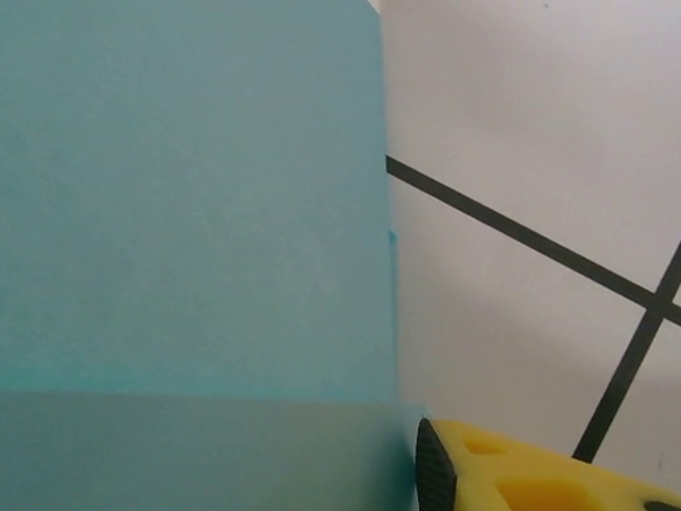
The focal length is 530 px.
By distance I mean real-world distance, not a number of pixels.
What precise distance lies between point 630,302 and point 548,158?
0.123 feet

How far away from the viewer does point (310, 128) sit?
100mm

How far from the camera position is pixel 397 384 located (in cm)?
11.7

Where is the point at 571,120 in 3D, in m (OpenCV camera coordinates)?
(0.055, -0.032, 0.128)

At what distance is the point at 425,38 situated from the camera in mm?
137

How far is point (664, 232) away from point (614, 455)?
50mm

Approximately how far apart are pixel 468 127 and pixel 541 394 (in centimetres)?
6.4

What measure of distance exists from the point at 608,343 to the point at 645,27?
0.260ft

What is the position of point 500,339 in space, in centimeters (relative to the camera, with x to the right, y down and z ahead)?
(3.5, 1.8, 11.8)

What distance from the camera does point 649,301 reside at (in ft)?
0.382

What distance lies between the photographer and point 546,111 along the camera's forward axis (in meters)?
0.129

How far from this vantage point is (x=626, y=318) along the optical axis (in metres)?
0.116

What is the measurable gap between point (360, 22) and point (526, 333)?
0.083 metres

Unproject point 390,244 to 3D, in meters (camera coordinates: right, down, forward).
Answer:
(0.012, -0.003, 0.125)

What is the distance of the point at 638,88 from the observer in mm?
128

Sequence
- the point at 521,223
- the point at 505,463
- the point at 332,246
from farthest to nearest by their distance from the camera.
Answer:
the point at 521,223
the point at 332,246
the point at 505,463

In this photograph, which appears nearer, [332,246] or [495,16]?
[332,246]

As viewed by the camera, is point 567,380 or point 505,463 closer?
point 505,463

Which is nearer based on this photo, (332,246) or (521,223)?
(332,246)

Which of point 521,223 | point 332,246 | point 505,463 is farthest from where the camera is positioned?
point 521,223

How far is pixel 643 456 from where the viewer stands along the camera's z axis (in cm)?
10.9

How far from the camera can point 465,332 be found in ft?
0.389
